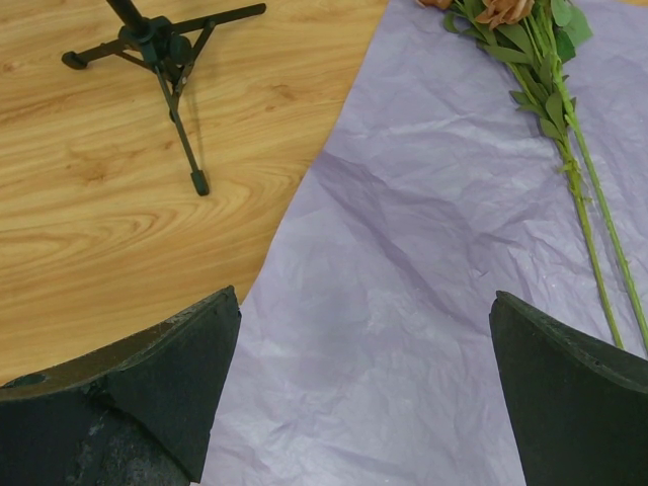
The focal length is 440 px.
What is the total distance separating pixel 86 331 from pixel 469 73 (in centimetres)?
39.6

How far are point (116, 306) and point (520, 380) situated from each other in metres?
0.347

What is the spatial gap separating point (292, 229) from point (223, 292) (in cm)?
18.0

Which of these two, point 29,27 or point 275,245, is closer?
point 275,245

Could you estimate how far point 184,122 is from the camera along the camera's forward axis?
409mm

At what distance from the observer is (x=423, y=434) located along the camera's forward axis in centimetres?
28.6

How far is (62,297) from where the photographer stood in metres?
0.387

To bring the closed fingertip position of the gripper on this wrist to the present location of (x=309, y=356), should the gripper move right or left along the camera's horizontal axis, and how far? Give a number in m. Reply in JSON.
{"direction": "left", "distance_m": 0.023}

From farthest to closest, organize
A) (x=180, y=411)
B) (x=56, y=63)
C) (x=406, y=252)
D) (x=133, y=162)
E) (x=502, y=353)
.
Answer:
(x=56, y=63)
(x=133, y=162)
(x=406, y=252)
(x=502, y=353)
(x=180, y=411)

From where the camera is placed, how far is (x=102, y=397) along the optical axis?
0.075 m

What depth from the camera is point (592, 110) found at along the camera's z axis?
35.9 cm

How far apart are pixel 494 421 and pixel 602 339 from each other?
0.111 m

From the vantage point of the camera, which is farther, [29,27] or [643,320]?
[29,27]

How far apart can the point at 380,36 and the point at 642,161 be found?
10.05 inches

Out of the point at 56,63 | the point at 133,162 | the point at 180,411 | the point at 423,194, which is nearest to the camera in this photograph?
the point at 180,411

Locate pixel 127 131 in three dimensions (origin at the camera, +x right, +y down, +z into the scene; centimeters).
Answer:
(-17.7, -10.1, 41.5)

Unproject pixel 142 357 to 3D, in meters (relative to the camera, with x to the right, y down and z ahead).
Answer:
(-0.036, 0.023, 0.090)

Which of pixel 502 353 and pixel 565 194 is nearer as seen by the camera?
pixel 502 353

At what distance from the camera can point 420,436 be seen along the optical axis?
0.285m

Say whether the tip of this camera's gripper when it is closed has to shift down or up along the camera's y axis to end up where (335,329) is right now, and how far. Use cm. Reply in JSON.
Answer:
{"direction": "down", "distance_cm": 4.0}

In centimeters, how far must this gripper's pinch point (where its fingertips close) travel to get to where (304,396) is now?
16.2

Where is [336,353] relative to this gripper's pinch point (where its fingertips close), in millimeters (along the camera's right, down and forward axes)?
(-5, 56, 145)

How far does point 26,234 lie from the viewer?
1.326 ft

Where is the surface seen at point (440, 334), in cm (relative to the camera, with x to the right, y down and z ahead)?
(8.2, 6.4, 30.0)

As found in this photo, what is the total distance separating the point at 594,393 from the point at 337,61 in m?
0.383

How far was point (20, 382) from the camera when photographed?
0.257 feet

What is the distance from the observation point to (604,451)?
2.89 inches
